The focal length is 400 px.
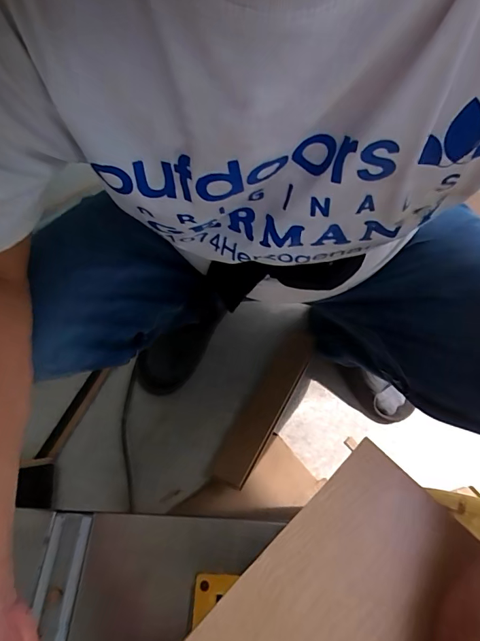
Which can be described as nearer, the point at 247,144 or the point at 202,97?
the point at 202,97

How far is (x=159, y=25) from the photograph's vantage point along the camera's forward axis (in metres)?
0.19

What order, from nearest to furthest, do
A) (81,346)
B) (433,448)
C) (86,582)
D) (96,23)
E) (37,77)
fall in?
(96,23), (37,77), (86,582), (81,346), (433,448)

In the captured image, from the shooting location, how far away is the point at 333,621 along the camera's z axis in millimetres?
228

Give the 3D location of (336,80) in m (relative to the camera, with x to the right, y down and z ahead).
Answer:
(0.050, -0.123, 0.208)

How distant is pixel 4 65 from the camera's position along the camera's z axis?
21.1cm

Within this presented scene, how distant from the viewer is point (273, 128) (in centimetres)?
22.7

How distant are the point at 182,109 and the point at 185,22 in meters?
0.04

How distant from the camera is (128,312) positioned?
1.448 feet

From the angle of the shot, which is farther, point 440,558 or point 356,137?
point 440,558

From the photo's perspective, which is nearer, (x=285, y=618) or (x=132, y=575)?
(x=285, y=618)

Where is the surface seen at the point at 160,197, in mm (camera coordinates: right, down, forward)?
(-57, -88, 289)

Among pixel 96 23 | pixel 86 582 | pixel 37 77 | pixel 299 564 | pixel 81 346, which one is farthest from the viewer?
pixel 81 346

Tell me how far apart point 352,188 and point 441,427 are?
602 millimetres

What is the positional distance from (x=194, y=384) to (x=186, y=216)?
497 millimetres

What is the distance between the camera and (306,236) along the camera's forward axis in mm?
318

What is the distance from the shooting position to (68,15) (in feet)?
0.64

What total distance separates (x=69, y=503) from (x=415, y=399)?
53.8cm

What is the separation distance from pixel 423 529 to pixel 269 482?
412 mm

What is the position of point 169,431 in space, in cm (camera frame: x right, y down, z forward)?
(-12.3, 19.5, 70.7)

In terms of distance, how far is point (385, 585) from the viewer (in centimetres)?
24.6

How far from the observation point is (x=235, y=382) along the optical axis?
2.474 feet

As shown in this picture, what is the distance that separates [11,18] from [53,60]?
0.02 metres
